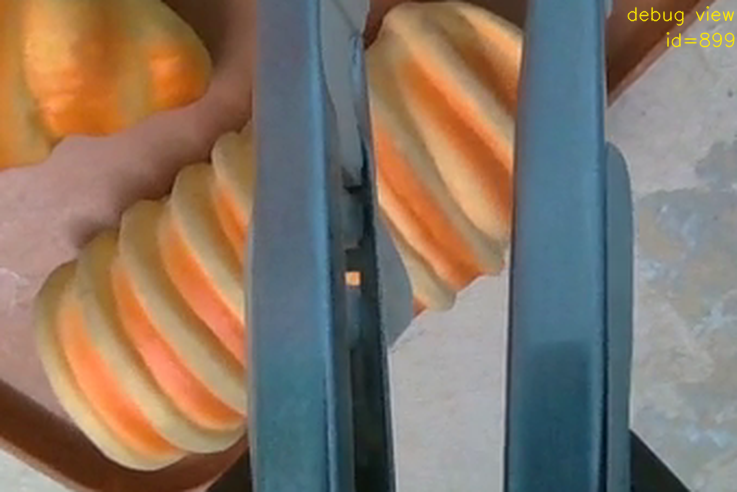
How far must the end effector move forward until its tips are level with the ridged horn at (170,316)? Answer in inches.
roughly 3 inches
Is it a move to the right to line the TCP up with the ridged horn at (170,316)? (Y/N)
N
